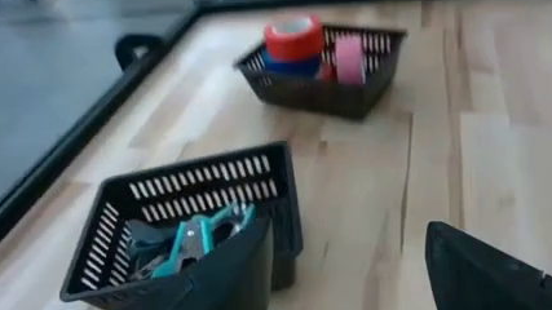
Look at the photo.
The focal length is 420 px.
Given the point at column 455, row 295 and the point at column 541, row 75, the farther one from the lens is the point at column 541, row 75.
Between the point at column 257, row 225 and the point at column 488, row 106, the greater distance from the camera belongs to the point at column 488, row 106.
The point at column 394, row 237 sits 31 cm from the camera.
